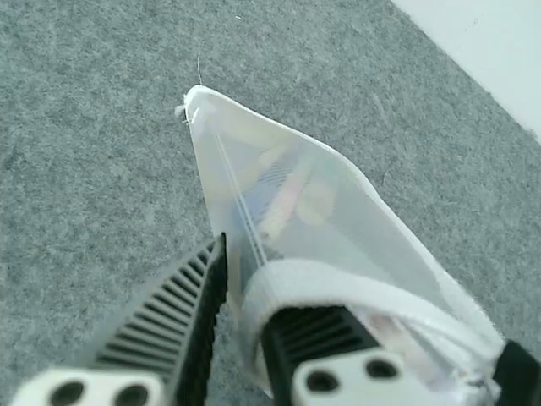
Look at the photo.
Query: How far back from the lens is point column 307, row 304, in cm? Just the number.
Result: 9.8
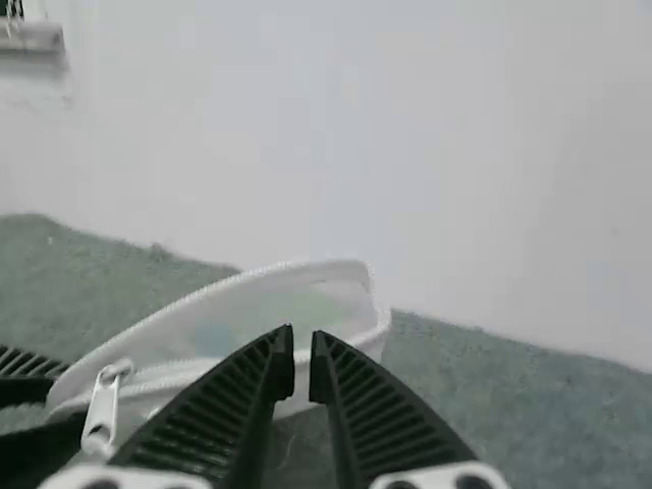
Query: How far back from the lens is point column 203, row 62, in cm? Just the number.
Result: 48.8
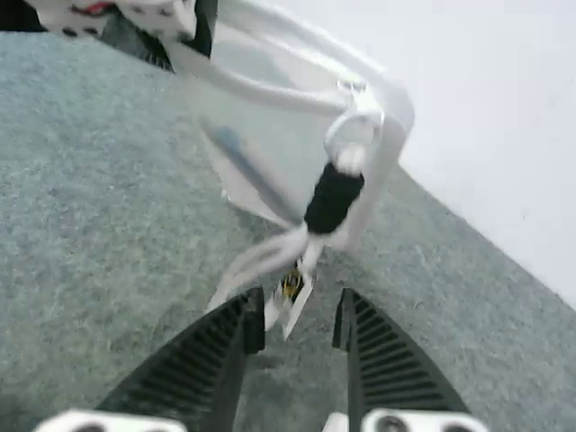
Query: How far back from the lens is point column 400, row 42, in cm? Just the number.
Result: 48.5
